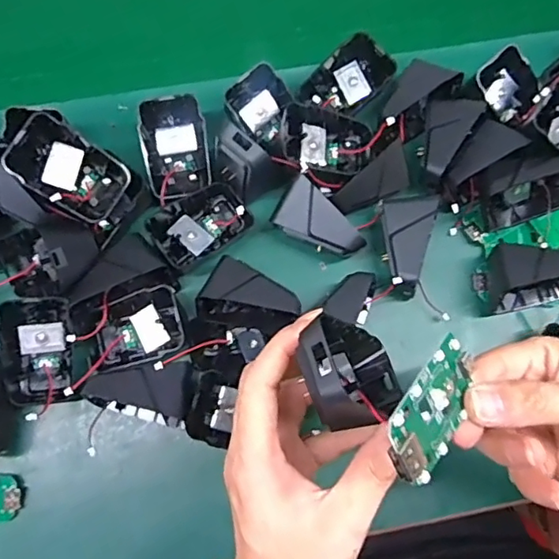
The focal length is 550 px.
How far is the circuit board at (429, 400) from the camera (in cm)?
20.6
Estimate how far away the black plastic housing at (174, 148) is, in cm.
39.2
